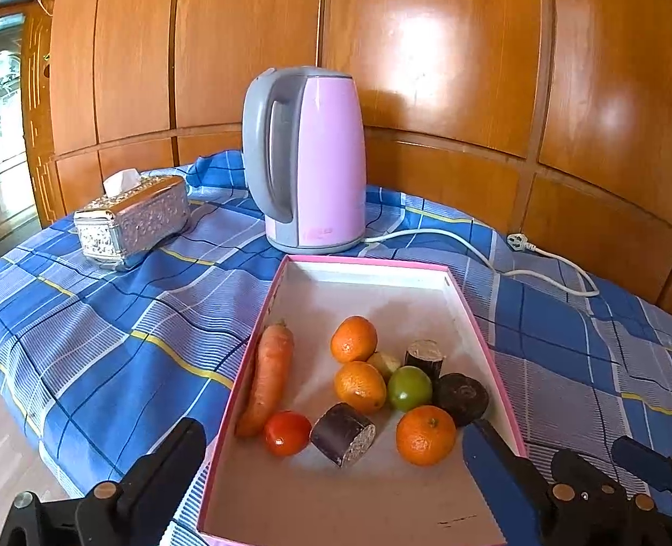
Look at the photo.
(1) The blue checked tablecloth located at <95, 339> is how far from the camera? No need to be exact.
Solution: Approx. 27 cm.
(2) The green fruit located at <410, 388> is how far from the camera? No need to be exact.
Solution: Approx. 21 cm.
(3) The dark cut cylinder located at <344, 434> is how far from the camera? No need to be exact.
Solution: Approx. 17 cm.
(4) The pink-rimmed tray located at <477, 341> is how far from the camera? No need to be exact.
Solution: Approx. 26 cm.
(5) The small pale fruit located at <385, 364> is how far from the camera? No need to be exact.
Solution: Approx. 23 cm.
